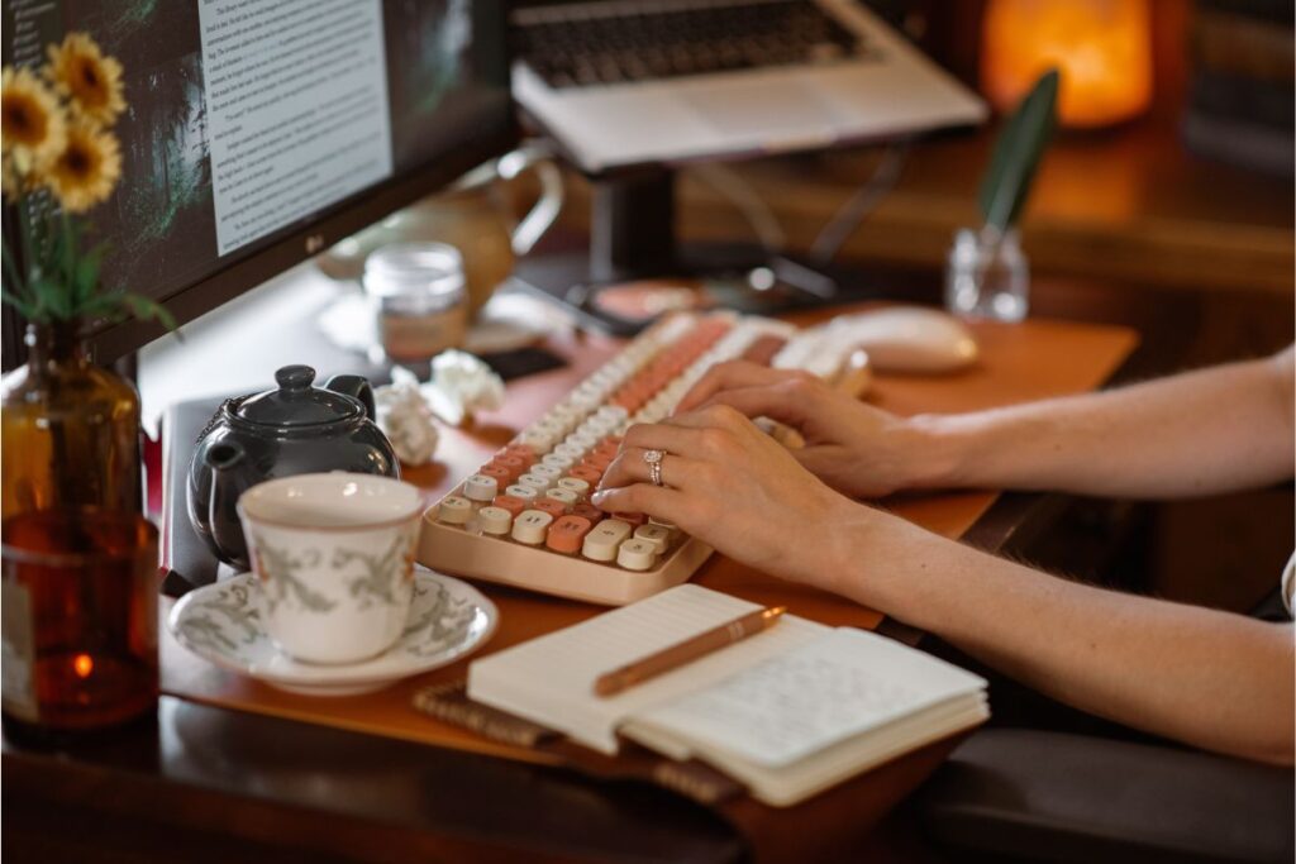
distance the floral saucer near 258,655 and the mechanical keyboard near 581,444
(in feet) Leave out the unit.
1.0
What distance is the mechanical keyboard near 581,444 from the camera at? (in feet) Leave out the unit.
4.7
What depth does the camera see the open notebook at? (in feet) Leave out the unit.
3.8
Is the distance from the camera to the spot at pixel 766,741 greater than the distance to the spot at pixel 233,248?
nope
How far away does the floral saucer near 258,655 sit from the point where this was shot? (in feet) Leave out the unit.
3.9
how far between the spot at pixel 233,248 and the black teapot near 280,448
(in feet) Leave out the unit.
0.6
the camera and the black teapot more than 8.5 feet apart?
nope
